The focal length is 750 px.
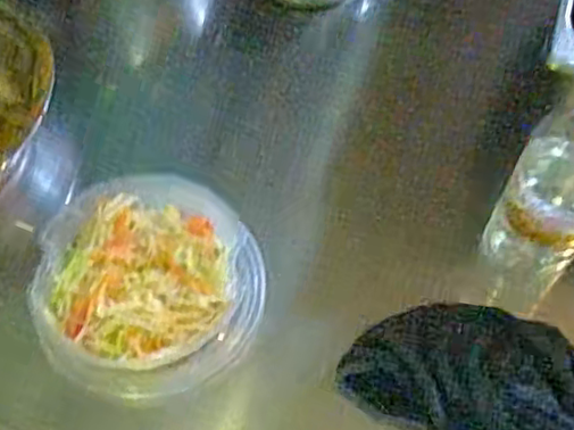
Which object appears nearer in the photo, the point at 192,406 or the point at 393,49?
the point at 393,49

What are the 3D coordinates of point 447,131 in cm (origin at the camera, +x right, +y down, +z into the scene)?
(17.4, -9.1, 80.5)

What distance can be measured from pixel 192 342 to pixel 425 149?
0.404m

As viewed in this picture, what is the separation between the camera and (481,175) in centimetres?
79.2

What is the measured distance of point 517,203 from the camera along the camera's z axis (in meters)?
0.545

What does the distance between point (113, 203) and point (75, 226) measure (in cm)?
3.4

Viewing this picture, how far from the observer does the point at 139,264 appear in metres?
0.567

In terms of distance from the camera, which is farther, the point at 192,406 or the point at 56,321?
the point at 192,406

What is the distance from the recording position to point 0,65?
712 millimetres

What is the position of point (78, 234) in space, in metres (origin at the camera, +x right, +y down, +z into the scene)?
(-0.161, 0.015, 0.581)

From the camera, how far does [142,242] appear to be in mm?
579

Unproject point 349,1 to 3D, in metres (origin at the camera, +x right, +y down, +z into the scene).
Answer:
(0.068, -0.230, 0.800)

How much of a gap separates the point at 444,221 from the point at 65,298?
457 millimetres

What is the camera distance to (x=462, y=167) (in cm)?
80.7

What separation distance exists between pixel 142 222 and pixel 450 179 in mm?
377

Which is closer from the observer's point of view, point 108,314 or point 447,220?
point 108,314

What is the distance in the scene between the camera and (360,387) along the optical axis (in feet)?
1.757

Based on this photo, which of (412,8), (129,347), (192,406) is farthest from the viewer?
(192,406)

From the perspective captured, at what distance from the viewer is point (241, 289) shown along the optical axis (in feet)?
1.899

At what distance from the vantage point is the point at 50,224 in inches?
22.72

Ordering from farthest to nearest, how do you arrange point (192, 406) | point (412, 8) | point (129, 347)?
point (192, 406), point (412, 8), point (129, 347)

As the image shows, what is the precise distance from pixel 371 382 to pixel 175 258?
0.174m

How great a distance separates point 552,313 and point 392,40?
1.101 feet
